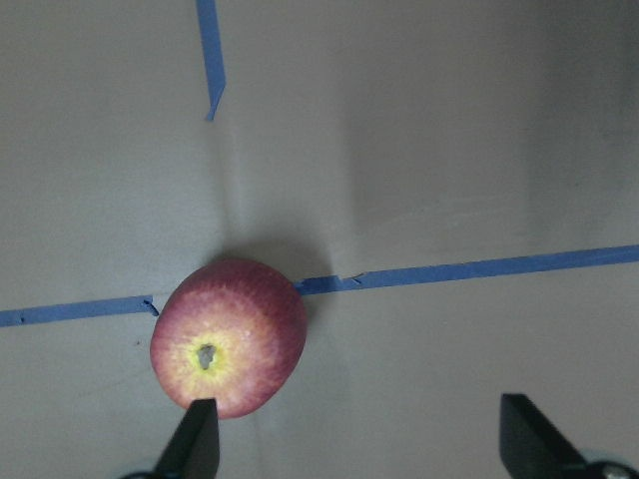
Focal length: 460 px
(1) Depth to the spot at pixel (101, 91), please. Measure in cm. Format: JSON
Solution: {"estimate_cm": 25.0}
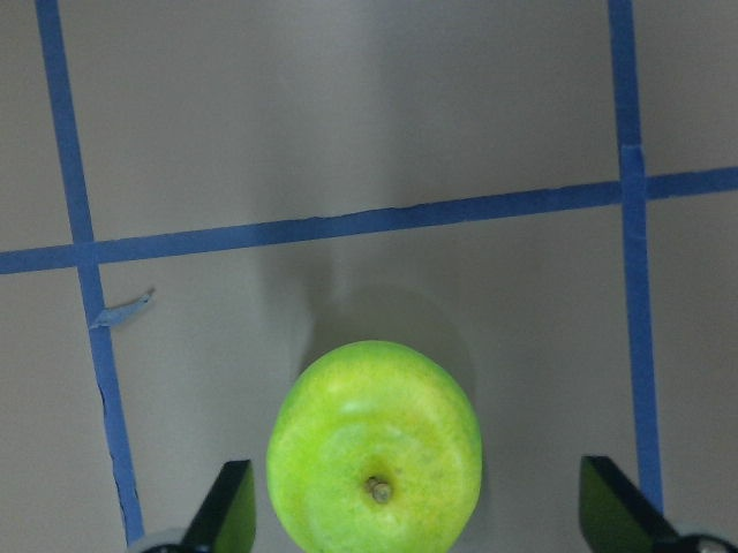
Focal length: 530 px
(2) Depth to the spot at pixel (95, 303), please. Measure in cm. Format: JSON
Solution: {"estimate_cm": 21.8}
